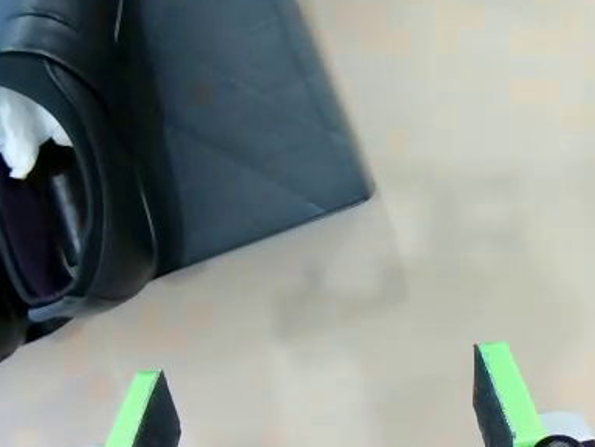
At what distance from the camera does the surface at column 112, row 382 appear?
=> 39.9 cm
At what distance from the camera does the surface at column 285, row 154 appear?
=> 30.4 cm
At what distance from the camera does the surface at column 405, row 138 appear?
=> 35.6 cm
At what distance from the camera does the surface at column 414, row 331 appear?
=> 35.0 cm
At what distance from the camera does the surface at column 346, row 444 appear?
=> 35.7 cm
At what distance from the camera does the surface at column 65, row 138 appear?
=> 27.9 cm
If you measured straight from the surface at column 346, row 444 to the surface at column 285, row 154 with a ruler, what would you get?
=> 19.7 cm
